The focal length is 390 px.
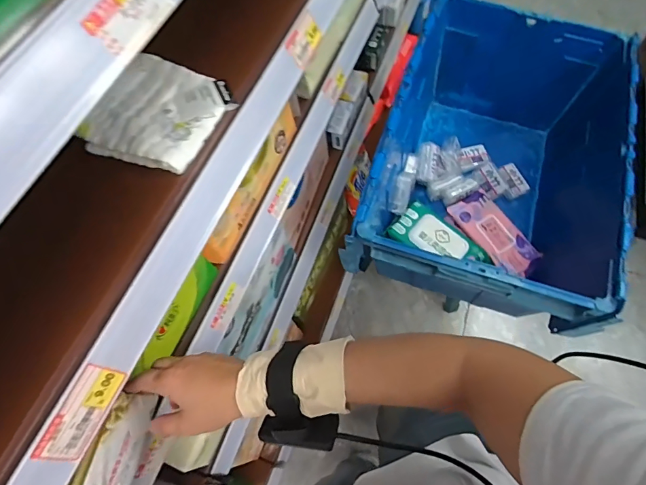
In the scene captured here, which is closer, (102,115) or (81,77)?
(81,77)

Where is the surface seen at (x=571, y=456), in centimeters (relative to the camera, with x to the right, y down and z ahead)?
(13.0, 11.1, 19.2)

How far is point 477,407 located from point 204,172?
12.86 inches

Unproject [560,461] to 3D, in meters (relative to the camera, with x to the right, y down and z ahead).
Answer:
(0.126, 0.116, 0.196)

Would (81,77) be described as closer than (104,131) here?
Yes

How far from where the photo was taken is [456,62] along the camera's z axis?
3.072ft

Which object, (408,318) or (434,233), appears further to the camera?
(408,318)

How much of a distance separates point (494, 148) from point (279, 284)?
2.291 feet

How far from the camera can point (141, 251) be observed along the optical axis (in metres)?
0.37

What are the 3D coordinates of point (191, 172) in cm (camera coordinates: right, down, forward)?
(-12.6, -7.0, 40.1)

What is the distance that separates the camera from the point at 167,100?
1.429 ft

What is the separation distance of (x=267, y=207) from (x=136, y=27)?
1.114 ft

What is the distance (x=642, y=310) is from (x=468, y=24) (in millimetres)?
1101

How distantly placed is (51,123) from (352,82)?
83.0cm

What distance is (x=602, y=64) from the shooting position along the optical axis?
0.78 meters

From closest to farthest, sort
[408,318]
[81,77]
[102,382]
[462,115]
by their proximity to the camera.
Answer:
[81,77] → [102,382] → [462,115] → [408,318]

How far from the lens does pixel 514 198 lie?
91.3 centimetres

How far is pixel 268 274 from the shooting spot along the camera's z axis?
0.73 metres

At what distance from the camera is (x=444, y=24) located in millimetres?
857

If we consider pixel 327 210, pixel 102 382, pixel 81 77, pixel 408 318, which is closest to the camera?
pixel 81 77

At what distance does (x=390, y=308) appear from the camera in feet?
4.32

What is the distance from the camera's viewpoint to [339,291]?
1.20 metres

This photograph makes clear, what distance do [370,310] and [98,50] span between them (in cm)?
115.4
